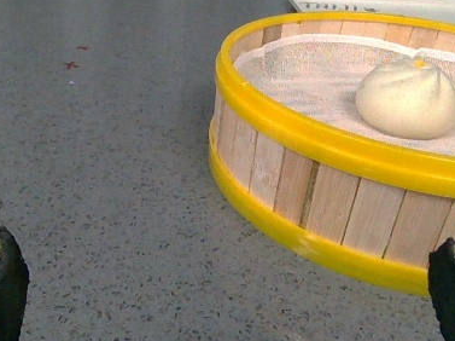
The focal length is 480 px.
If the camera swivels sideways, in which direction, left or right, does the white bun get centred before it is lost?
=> right
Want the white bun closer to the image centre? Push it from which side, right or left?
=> right
